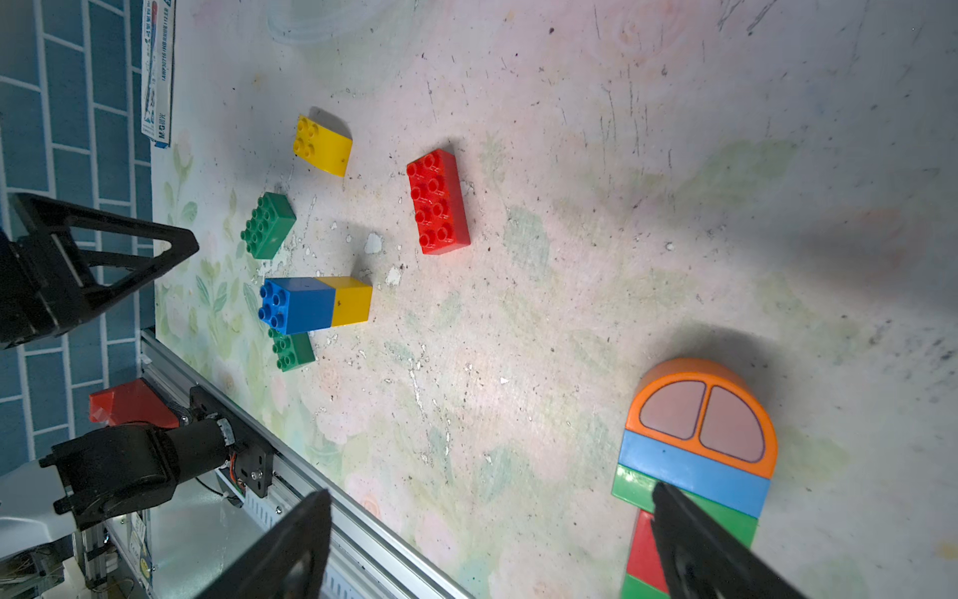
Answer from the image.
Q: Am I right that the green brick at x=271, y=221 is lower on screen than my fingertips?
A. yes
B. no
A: B
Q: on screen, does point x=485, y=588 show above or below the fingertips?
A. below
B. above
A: A
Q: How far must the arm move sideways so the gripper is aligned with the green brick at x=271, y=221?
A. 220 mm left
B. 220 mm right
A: A
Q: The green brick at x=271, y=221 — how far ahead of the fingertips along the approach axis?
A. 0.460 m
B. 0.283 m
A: B
